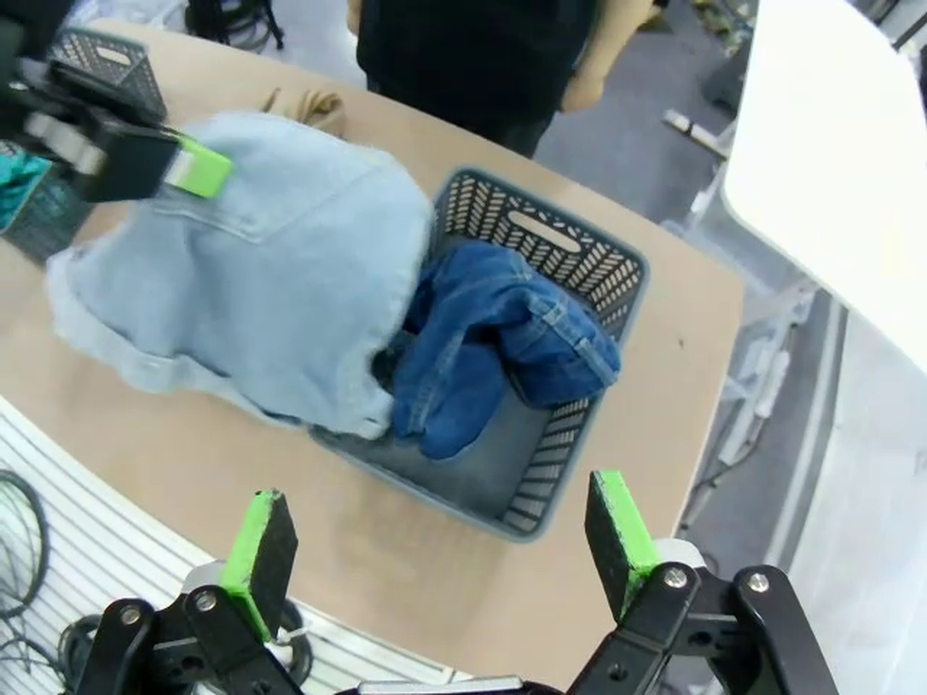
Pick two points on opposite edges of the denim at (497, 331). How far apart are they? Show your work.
Physical size ≈ 16.7 cm
Edges: (395, 376), (573, 299)
Size in pixels = √((573 − 395)² + (376 − 299)²) = 194 px
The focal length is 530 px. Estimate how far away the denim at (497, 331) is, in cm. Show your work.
Distance = focal length × physical size / size in pixels = 530 × 16.7 / 194 = 45.6 cm
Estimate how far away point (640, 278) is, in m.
0.500
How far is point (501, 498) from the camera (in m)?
0.544
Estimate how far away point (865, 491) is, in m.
1.274
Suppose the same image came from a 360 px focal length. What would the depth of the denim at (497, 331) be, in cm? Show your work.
Distance = focal length × physical size / size in pixels = 360 × 16.7 / 194 = 31.0 cm
